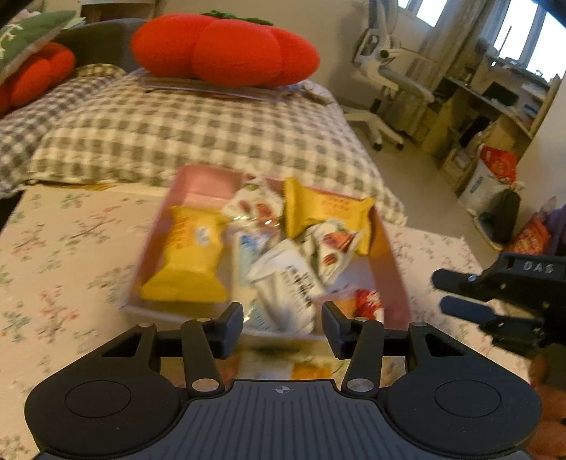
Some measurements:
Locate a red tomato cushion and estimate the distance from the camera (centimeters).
column 226, row 53, 30 centimetres
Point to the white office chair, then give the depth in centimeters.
column 389, row 81, 119 centimetres
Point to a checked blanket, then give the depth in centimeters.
column 177, row 142, 29 centimetres
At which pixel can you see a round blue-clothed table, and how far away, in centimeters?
I don't see any round blue-clothed table in this image.
